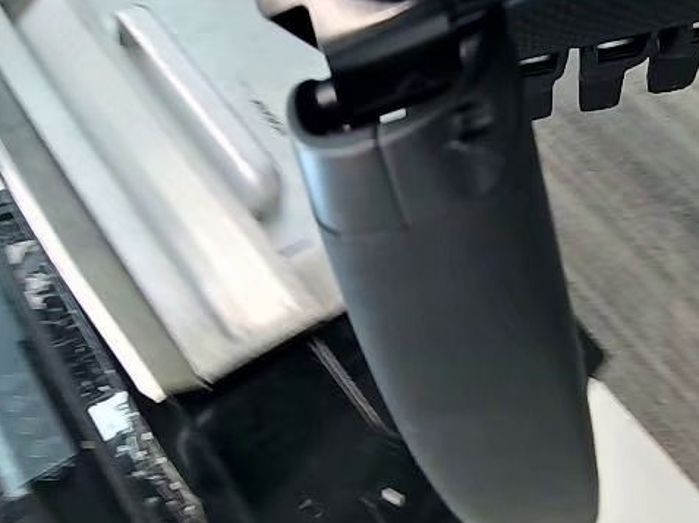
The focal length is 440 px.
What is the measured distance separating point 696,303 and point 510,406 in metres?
0.692

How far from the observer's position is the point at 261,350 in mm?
256

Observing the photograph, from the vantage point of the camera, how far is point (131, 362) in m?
0.217

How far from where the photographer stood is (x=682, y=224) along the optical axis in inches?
22.00

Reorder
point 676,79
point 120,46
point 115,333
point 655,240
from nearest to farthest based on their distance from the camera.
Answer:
point 676,79 < point 115,333 < point 120,46 < point 655,240

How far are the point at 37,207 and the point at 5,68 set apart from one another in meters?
0.098

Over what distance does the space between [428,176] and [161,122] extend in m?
0.297

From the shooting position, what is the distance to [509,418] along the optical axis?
0.194ft

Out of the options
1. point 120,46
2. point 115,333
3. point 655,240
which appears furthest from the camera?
point 655,240

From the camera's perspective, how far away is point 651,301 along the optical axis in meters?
0.603

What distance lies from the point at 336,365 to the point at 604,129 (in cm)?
53.6

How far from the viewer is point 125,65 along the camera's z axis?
0.311m

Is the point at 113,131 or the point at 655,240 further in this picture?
the point at 655,240

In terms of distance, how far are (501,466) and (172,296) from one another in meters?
0.213

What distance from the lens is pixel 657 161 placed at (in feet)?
1.830

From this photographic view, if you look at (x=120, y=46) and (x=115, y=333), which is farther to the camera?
(x=120, y=46)

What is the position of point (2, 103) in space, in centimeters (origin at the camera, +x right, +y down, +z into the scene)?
(-18.2, -8.4, 25.1)

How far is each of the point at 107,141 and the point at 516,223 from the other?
281 mm

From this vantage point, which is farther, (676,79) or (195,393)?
(195,393)

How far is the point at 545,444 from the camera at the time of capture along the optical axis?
6.1 cm

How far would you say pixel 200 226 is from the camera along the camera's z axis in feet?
0.891

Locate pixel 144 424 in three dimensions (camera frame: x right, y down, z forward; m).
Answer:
(-0.093, 0.075, 0.218)

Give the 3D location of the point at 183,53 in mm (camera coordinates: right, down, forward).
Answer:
(-119, -151, 332)
